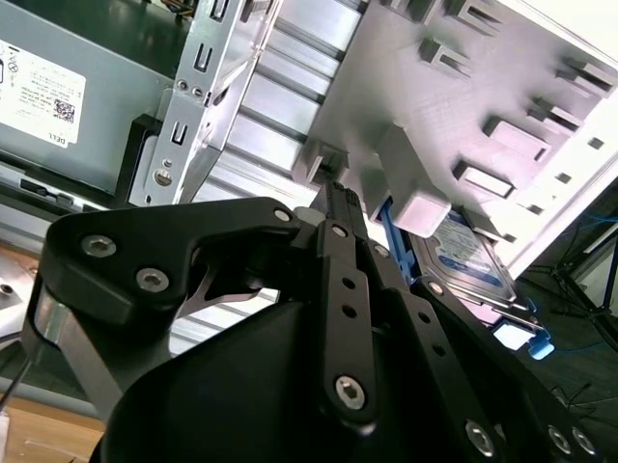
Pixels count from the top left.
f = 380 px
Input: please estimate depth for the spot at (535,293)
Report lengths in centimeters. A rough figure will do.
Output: 144
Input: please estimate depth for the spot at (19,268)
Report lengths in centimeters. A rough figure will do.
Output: 44
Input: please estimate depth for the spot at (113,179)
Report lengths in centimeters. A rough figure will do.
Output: 21
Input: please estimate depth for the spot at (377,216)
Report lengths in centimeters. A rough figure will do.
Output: 36
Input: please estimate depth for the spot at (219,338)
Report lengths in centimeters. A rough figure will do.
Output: 7
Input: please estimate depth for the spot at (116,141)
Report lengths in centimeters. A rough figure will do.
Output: 20
